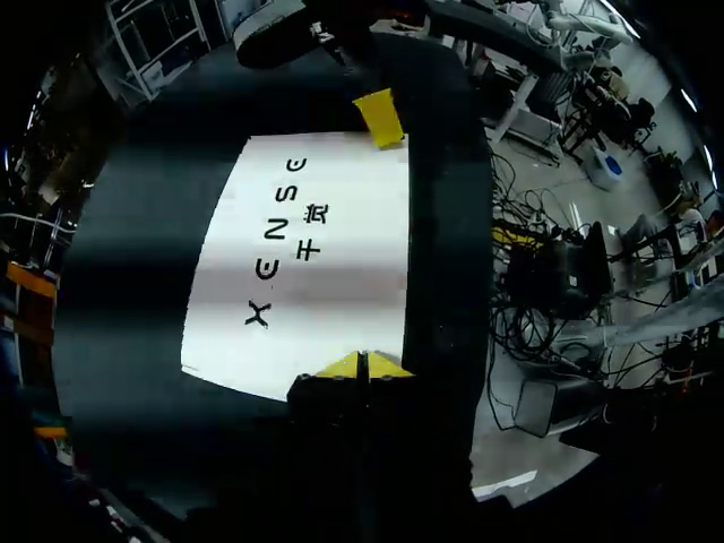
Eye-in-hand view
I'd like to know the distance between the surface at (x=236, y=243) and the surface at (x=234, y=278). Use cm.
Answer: 2.4
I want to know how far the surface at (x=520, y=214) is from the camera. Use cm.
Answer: 110.4
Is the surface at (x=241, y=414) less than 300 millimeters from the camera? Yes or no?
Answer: Yes
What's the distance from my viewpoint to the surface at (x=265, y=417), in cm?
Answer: 14.5
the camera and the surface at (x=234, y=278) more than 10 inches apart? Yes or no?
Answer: No
